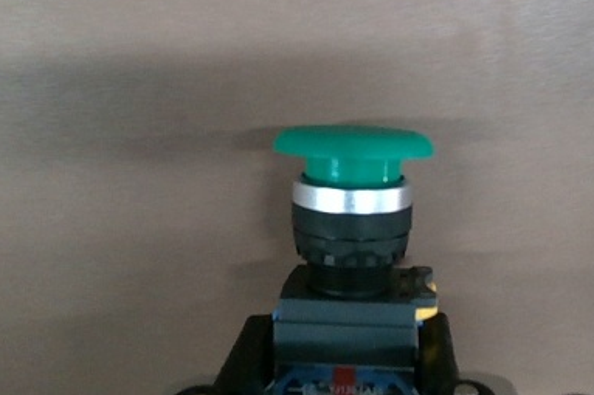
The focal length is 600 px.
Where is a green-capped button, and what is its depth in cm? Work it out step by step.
Position in the image: (348, 157)
Edge pixels: (303, 157), (428, 157)
Size in the image = 428 - 303 = 125 px
Physical size ≈ 3.0 cm
Depth = focal length · physical size / size in the image = 600 · 3.0 / 125 = 14.4 cm
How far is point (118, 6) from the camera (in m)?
0.160
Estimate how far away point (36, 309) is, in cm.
16.9
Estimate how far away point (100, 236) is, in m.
0.168
